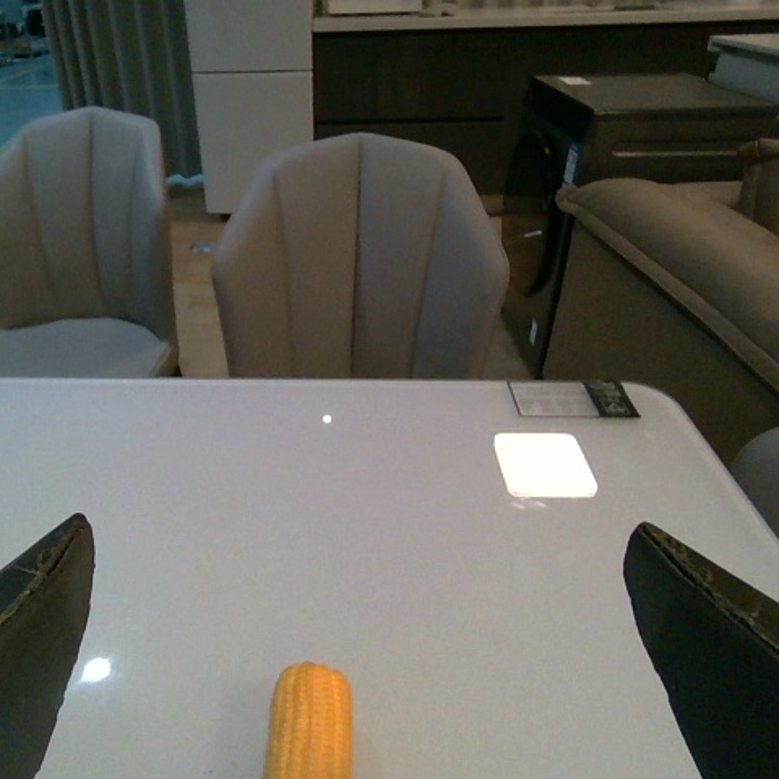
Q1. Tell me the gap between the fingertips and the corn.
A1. 32.2cm.

